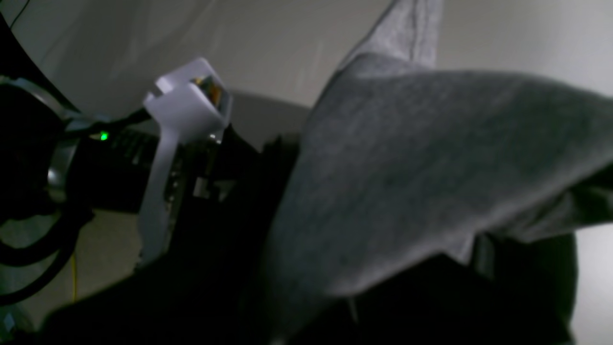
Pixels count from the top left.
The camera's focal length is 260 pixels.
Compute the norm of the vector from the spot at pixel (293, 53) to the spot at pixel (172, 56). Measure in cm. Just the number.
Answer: 12.2
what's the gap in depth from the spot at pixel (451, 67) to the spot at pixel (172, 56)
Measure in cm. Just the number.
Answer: 3.9
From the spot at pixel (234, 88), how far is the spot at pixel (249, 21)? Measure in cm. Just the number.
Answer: 6.7
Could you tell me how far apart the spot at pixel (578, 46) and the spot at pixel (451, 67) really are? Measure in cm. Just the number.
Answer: 10.1
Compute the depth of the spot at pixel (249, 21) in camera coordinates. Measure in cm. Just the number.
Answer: 25.0
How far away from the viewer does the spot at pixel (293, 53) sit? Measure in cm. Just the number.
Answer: 24.0
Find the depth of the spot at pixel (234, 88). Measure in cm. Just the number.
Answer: 24.3
